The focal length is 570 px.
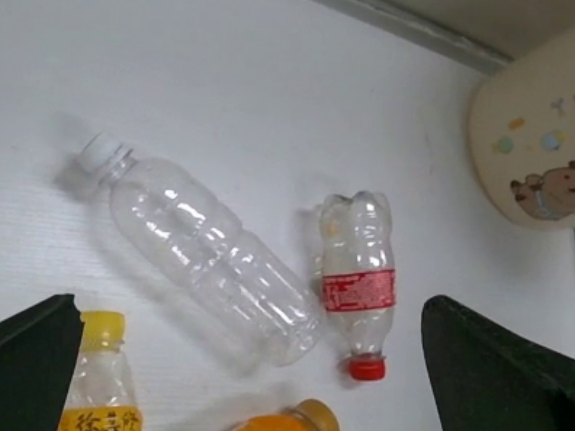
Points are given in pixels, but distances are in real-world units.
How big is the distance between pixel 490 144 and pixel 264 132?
27.7cm

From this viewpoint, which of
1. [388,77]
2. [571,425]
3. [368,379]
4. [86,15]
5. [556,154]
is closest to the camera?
[571,425]

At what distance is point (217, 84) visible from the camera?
1.587 feet

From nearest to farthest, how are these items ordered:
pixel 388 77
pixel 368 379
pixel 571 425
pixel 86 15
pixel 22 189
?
pixel 571 425 < pixel 22 189 < pixel 86 15 < pixel 368 379 < pixel 388 77

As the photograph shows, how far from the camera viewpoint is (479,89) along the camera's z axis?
69.1 cm

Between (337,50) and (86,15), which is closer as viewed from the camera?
(86,15)

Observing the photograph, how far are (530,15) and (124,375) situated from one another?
633 mm

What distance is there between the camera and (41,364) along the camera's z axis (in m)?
0.124

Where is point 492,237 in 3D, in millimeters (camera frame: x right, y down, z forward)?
(234, 25, 654)

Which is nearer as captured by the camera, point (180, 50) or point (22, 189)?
point (22, 189)

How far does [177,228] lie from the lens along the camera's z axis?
16.37 inches

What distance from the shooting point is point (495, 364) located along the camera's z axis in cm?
9.9

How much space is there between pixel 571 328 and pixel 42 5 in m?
0.670

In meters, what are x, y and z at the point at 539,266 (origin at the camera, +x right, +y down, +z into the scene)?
(0.306, 0.062, 0.694)

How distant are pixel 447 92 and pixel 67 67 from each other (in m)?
0.430

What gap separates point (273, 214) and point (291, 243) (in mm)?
29

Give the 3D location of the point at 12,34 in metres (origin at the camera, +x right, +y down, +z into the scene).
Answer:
(-0.192, -0.126, 0.395)

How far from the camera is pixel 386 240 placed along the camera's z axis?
482 millimetres

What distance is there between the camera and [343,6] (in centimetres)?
60.2

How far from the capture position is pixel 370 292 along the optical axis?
0.460 meters

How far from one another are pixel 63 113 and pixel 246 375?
23.6 centimetres

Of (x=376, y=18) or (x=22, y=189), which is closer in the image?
(x=22, y=189)

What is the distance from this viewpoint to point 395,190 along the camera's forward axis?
57.8cm
